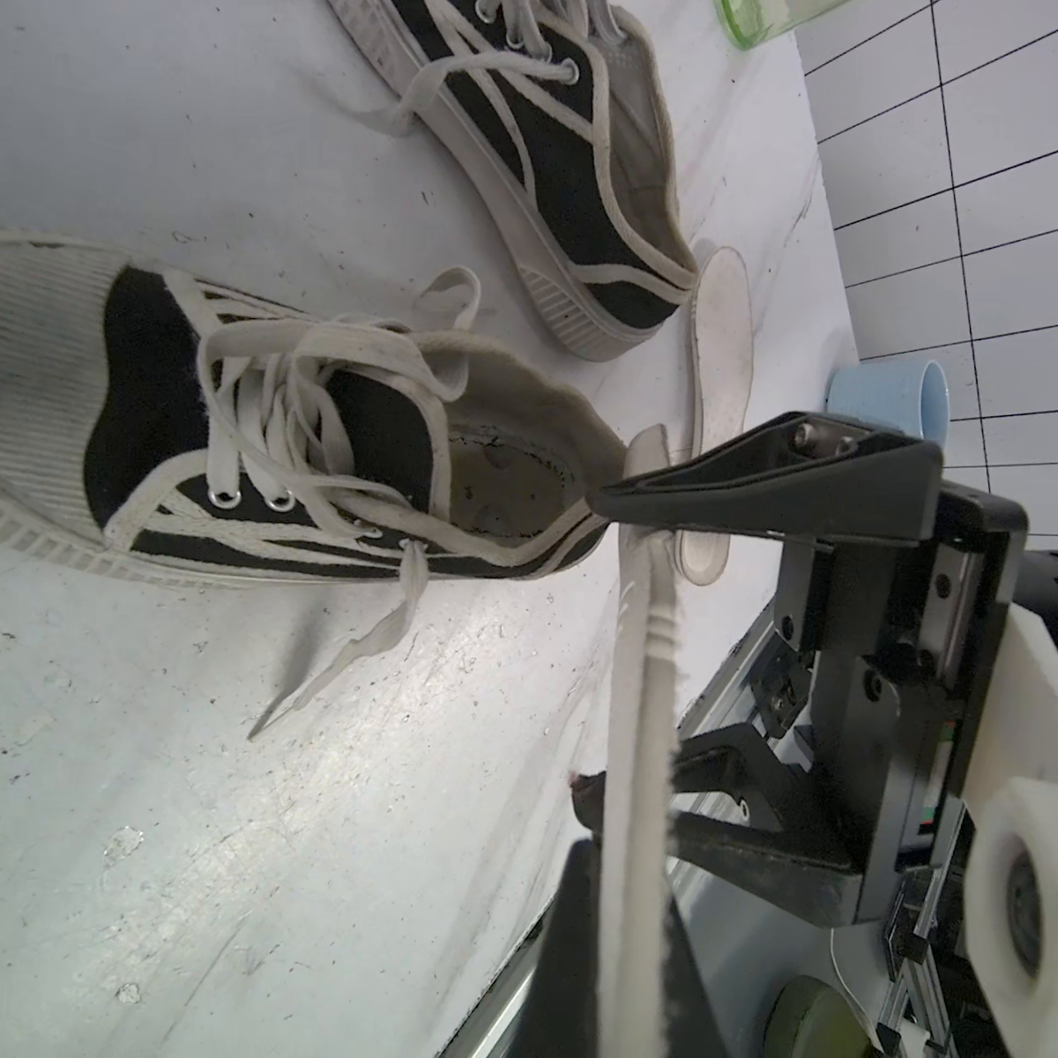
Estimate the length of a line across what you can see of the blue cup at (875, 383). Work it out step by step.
Actual size: about 10.7 cm
Edges: (835, 371), (949, 407)
Size in the image = sqrt((949 - 835)^2 + (407 - 371)^2) = 120 px
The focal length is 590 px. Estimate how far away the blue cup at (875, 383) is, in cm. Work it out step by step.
Depth = focal length * actual size / size in the image = 590 * 10.7 / 120 = 52.6 cm
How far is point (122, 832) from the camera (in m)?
0.20
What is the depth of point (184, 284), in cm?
17.6
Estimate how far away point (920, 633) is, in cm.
16.4
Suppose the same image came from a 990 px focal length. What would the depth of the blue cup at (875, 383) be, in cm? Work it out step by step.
Depth = focal length * actual size / size in the image = 990 * 10.7 / 120 = 88.3 cm
